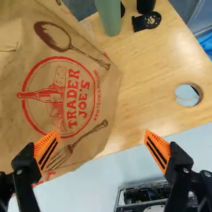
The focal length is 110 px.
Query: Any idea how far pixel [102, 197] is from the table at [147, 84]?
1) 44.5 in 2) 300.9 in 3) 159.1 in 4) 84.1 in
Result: 1
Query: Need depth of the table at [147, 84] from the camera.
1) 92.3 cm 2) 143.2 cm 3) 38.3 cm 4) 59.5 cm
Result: 3
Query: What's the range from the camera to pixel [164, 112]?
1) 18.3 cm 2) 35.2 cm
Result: 2
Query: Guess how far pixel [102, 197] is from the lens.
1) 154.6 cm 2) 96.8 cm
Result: 2
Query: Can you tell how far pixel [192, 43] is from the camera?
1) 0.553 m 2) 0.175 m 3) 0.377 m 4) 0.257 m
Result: 3
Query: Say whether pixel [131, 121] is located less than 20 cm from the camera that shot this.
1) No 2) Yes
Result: 1
